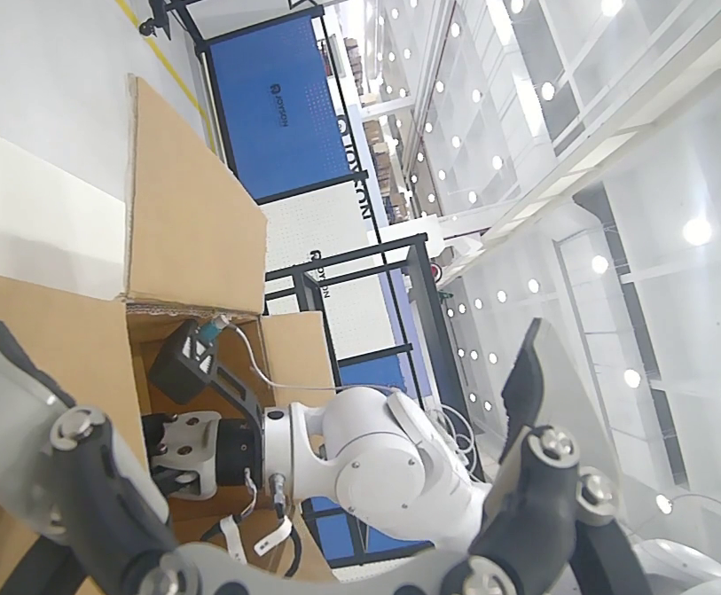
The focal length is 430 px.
If I'm looking through this camera, how far away is the spot at (626, 170), in m?
Maybe 4.69m.
how far is it the spot at (626, 170) to the spot at (634, 150)
Measure in m.
That's roughly 0.21m.
Measure how much further back the spot at (403, 56) is relative to the spot at (698, 286). Measure in m.
Roughly 0.98m.
Can you tell if the spot at (496, 298) is closer to the camera than the spot at (634, 150)?
no
From the camera, how far is the spot at (74, 129), in m?
Approximately 1.43m.
Find the distance between the spot at (398, 124) and the camera. Measure in m.
That's 5.54m.
